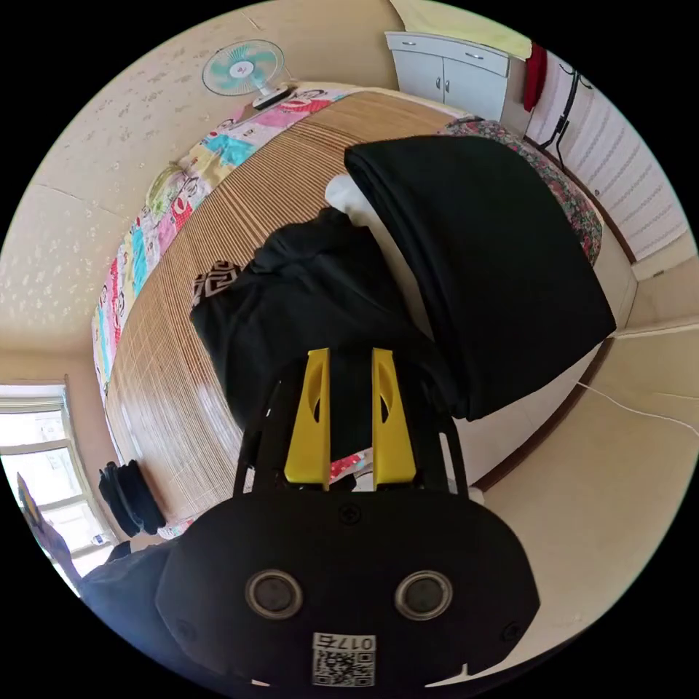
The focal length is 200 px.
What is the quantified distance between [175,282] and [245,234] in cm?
30.8

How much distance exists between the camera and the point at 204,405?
1.407 feet

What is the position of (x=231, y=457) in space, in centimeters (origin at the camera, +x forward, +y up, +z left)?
(40.8, -25.1, 28.1)

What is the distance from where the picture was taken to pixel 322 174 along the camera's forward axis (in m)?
0.375

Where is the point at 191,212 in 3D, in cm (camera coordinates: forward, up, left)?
(48.8, 51.3, 56.5)

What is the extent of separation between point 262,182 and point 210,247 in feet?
0.781

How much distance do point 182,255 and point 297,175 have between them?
1.460ft

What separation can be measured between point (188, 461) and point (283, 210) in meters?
0.744

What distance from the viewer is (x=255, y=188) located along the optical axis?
42.3 centimetres

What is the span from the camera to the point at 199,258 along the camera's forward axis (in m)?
0.458

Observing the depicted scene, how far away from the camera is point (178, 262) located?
0.486 meters

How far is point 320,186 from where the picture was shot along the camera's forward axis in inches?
14.76

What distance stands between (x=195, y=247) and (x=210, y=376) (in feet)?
1.344

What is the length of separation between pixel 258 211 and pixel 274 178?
12.0 cm

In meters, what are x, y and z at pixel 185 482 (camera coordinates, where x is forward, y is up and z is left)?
(0.453, -0.419, 0.531)

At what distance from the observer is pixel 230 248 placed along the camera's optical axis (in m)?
0.428

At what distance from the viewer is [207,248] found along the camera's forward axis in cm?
45.2

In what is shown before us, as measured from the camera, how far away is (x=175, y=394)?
0.459 metres
